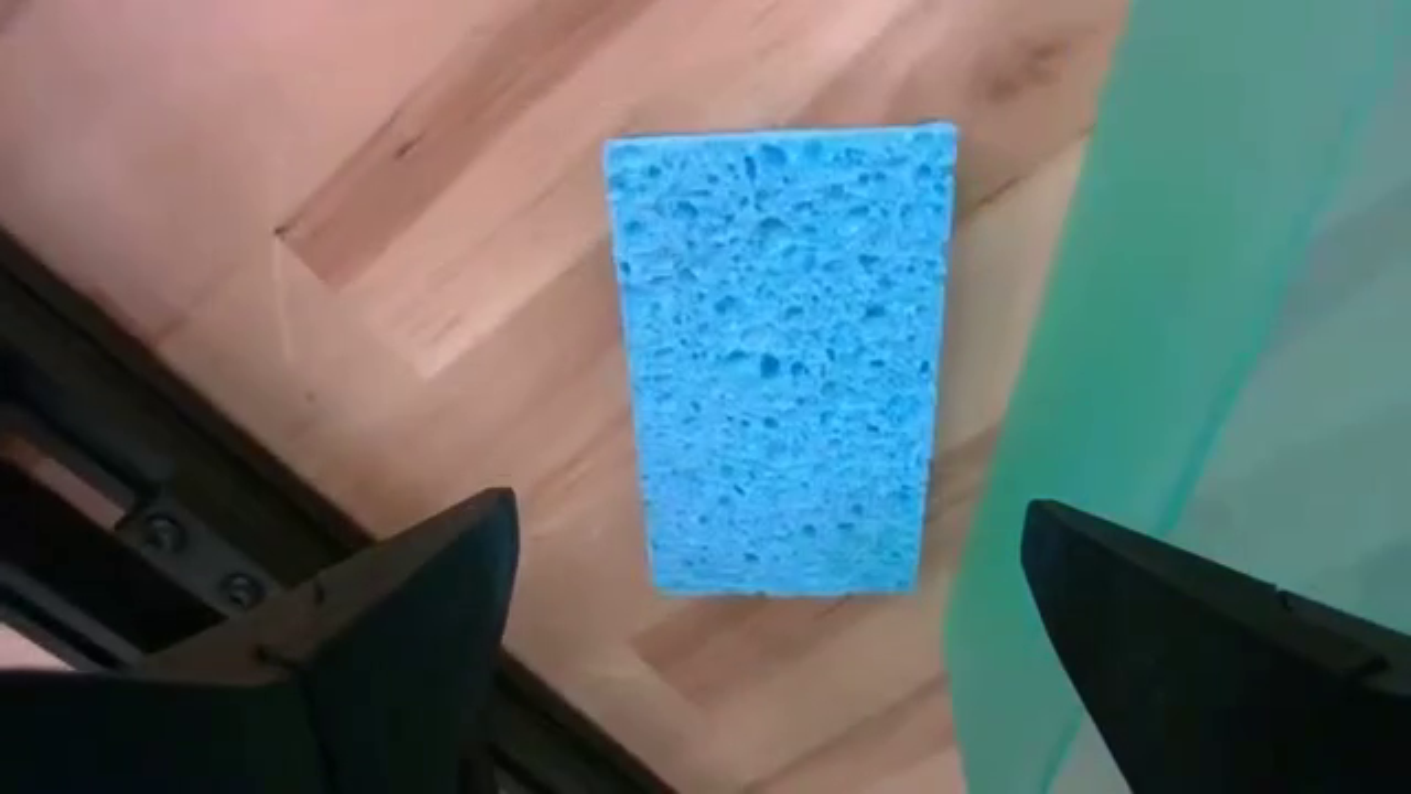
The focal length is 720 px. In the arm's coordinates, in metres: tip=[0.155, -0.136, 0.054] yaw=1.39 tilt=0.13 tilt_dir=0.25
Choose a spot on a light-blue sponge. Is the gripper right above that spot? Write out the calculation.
Light-blue sponge: at (783, 353)
Going straight down, the gripper lands at: (751, 407)
Gap right in the picture ≈ 0.006 m
Gap up in the picture ≈ 0.011 m
Picture right, in the arm's axes = (cos(yaw), sin(yaw)) = (cos(1.39), sin(1.39)) = (0.180, 0.984)
Picture up, in the arm's axes = (-sin(yaw), cos(yaw)) = (-0.984, 0.180)
Move = gap right × picture right + gap up × picture up = 0.006 × (0.180, 0.984) + 0.011 × (-0.984, 0.180) = (-0.010, 0.008) m
New position = tip + move = (0.155, -0.136) + (-0.010, 0.008) = (0.145, -0.128) m
Length of the move = √((-0.010)² + 0.008²) = 0.013 m
Lined up (within 0.02 m)? 0.013 < 0.02, so yes
